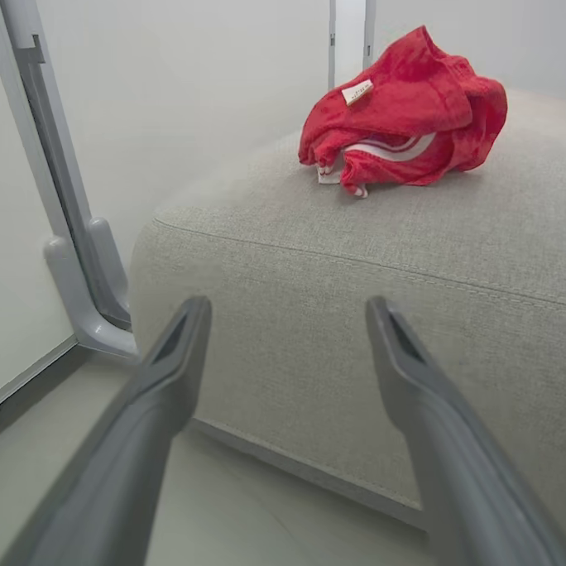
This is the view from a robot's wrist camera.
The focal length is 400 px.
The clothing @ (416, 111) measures 142 mm across.
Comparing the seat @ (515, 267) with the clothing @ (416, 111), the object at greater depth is the clothing.
